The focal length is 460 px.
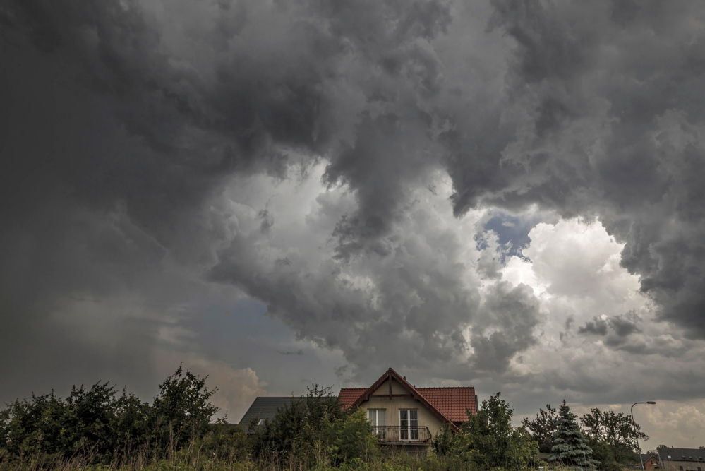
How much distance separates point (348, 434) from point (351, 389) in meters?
26.1

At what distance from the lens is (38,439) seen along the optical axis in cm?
1991

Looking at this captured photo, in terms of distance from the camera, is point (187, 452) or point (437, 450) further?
point (437, 450)

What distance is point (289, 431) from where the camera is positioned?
20.1 meters

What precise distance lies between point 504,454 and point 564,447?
2440cm

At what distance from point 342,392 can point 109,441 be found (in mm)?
26210

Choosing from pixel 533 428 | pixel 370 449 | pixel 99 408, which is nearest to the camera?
pixel 370 449

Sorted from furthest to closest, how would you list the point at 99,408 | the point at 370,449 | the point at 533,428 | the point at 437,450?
1. the point at 533,428
2. the point at 437,450
3. the point at 99,408
4. the point at 370,449

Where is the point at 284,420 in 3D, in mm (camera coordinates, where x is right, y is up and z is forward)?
(-2974, -8116, 20359)

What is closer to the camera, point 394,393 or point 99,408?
point 99,408

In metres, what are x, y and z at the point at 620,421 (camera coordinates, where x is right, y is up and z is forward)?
(31.08, -21.51, 53.75)

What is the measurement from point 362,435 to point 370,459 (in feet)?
5.59

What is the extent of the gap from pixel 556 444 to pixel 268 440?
94.5ft

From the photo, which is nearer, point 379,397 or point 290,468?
point 290,468

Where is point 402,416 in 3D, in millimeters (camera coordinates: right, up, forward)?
(4115, -14837, 38094)

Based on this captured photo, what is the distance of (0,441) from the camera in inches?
845

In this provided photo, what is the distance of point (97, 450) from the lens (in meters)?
20.2

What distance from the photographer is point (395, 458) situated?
17219mm

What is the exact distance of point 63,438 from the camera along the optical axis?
20500mm

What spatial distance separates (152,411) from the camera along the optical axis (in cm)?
2061

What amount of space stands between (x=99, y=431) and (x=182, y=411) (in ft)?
12.4

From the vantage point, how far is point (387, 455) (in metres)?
19.8

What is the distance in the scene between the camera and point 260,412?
48.9 metres
